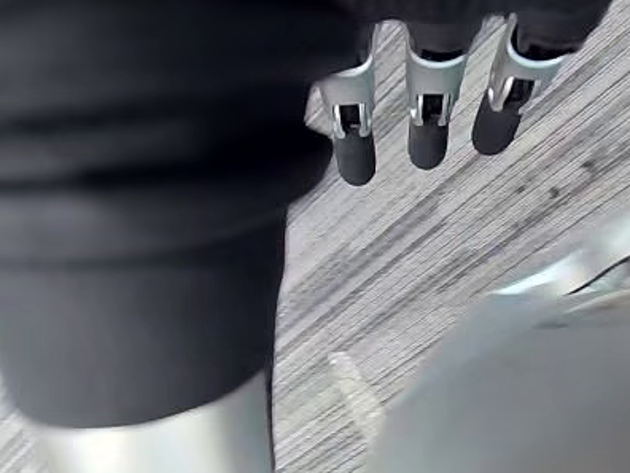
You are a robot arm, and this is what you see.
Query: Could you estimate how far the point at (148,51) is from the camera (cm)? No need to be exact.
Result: 5 cm.
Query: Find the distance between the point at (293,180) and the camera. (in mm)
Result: 62 mm.
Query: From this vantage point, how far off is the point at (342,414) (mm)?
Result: 650 mm.
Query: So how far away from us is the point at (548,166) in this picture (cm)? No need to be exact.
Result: 53 cm.
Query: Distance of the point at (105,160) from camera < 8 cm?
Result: Yes.
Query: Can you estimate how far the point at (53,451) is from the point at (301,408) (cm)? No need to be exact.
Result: 66 cm.
